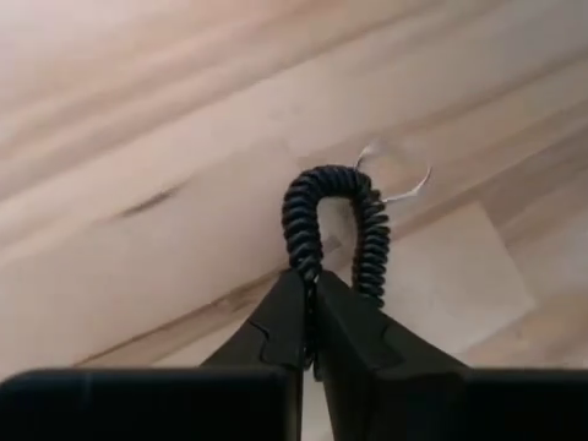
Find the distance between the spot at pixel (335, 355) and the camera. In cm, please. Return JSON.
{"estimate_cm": 7.8}
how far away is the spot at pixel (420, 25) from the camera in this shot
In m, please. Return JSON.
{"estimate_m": 0.149}
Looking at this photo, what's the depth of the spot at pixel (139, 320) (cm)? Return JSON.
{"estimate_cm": 12.1}
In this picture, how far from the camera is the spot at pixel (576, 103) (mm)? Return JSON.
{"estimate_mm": 153}
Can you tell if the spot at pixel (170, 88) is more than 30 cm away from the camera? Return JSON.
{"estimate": false}
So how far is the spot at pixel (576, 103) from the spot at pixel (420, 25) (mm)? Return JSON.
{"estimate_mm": 65}
